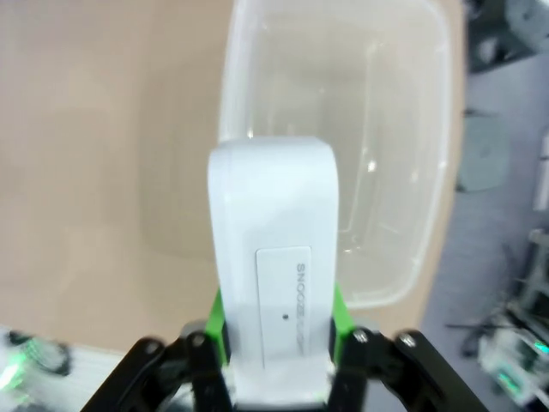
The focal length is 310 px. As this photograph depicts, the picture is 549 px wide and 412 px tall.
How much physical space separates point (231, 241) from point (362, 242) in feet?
1.072

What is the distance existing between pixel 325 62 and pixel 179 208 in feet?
0.819

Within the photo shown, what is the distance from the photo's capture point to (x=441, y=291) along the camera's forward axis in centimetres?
153.4

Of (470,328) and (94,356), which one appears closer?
(94,356)

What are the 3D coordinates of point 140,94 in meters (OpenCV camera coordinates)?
(-0.159, -0.140, 0.332)

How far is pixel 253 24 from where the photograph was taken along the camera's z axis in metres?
0.319

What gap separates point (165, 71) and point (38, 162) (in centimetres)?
21.8

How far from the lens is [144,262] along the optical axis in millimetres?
391

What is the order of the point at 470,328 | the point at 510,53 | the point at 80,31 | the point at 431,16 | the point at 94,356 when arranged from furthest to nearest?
the point at 470,328 → the point at 510,53 → the point at 94,356 → the point at 80,31 → the point at 431,16

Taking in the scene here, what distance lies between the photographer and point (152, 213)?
373mm

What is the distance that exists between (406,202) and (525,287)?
6.548 feet

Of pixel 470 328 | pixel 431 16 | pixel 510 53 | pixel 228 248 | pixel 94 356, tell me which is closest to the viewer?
pixel 228 248

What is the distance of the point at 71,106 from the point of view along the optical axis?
0.324 meters

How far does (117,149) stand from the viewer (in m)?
0.347

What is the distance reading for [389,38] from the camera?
32.7 cm

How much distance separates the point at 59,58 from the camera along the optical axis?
0.994ft

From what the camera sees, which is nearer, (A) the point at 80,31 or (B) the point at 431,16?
(B) the point at 431,16

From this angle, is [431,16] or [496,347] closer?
[431,16]

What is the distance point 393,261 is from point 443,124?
16.3 centimetres

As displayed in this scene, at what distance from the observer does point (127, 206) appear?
1.208 ft

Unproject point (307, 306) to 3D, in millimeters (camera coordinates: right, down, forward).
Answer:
(13, 37, 118)

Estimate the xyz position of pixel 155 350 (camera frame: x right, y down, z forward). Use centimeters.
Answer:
(-4.1, 4.8, 9.7)

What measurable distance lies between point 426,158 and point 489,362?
240.7 cm
